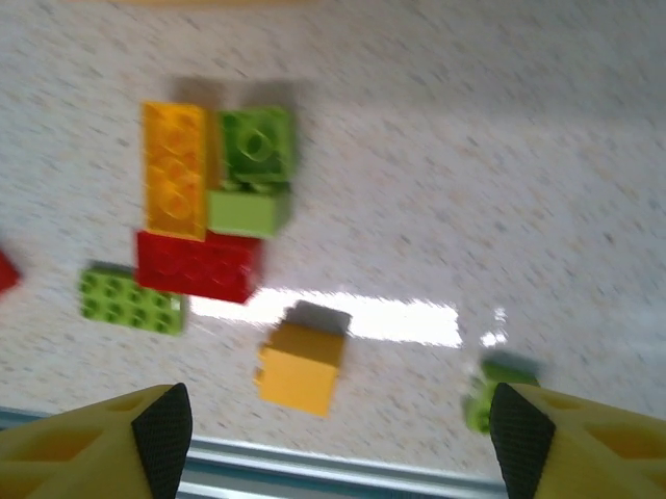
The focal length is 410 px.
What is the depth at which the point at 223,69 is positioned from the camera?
20.1cm

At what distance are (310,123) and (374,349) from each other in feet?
0.418

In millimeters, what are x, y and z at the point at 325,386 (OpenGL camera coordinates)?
(-5, -67, -205)

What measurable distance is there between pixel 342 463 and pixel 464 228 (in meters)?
0.168

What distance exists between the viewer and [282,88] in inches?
7.83

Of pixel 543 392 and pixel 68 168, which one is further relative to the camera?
pixel 68 168

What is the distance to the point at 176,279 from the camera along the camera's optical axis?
0.215 metres

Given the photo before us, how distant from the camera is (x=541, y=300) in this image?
0.679ft

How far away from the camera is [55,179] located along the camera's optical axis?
23.4 centimetres

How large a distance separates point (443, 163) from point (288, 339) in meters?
0.120

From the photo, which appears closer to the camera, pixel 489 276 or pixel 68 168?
pixel 489 276

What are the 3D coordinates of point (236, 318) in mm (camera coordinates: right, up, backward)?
(-58, -38, -240)

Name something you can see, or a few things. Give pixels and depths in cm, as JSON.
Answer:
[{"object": "rail", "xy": [313, 458], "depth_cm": 26.2}]

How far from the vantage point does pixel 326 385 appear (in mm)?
205

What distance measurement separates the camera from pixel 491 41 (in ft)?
0.585

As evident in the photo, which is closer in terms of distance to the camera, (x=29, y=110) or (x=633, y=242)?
(x=633, y=242)

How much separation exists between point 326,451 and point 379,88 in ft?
0.705

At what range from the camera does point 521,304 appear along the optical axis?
8.24 inches
